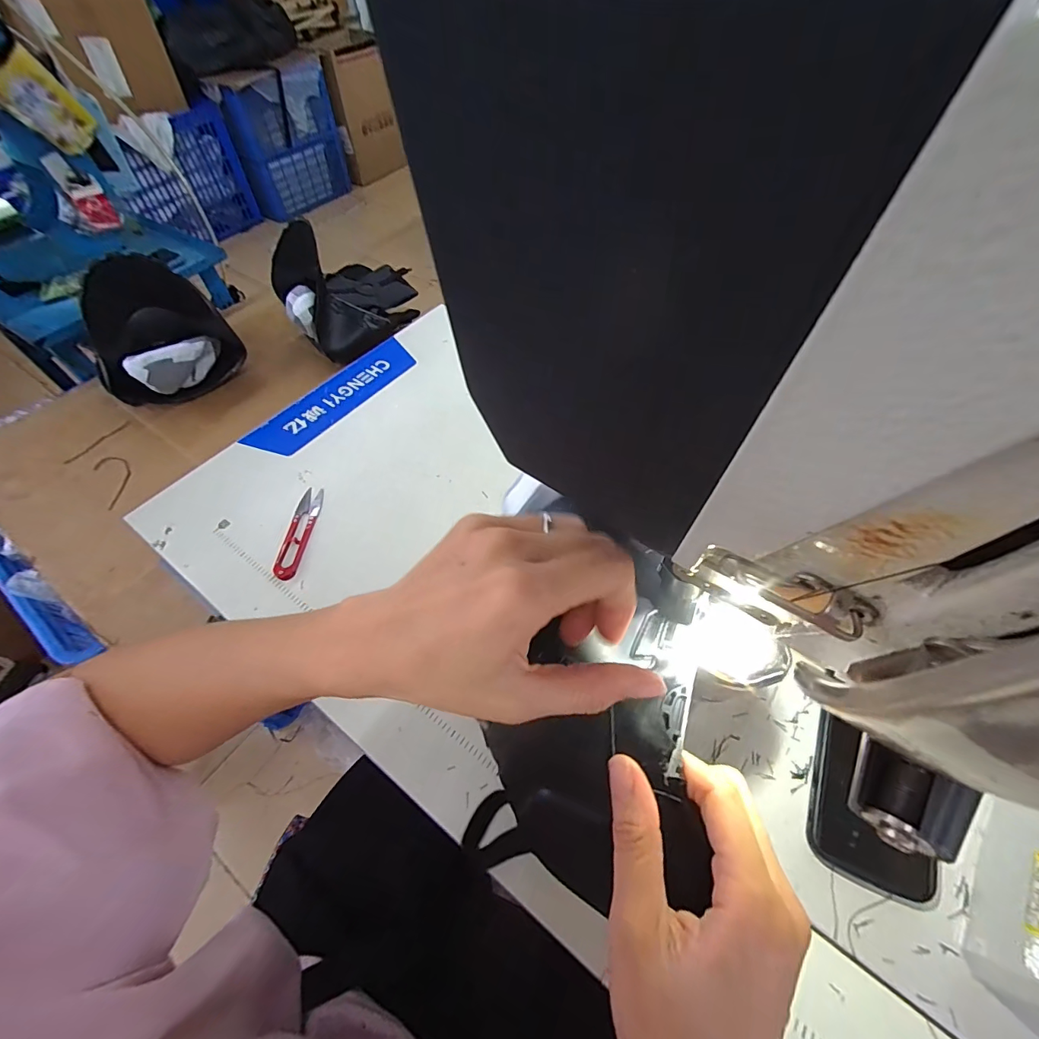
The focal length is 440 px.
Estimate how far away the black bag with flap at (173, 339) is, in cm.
75.4
